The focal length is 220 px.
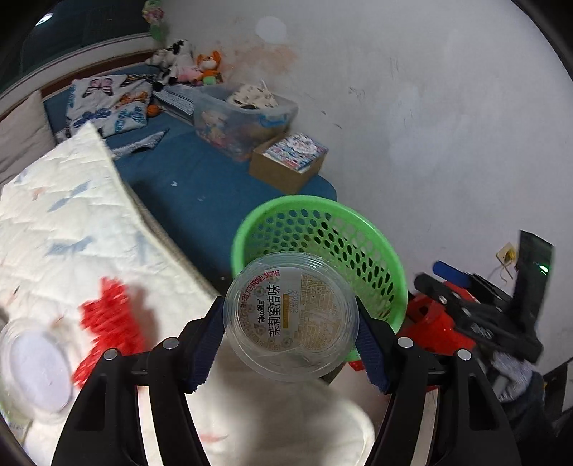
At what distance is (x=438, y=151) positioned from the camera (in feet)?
1.933

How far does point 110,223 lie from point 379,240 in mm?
412

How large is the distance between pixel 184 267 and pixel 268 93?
34.00 inches

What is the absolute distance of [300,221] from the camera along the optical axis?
0.399m

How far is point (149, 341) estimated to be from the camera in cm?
15.0

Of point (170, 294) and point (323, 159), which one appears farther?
point (323, 159)

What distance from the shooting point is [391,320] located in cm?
27.7

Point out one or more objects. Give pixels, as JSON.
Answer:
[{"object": "clear cup", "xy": [290, 319]}]

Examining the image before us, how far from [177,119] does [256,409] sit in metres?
1.377

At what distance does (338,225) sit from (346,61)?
0.699 m

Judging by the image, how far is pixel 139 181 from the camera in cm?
66.5

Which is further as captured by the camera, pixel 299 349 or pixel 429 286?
pixel 429 286

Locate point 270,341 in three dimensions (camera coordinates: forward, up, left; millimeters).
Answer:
(108, -51, 8)

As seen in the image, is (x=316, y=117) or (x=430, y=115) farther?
(x=316, y=117)

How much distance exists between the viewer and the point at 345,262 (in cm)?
43.3

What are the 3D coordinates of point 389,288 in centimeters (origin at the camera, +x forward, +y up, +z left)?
(33.8, -7.5, -17.6)

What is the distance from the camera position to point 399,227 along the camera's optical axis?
2.779ft

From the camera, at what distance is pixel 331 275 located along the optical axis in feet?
0.366
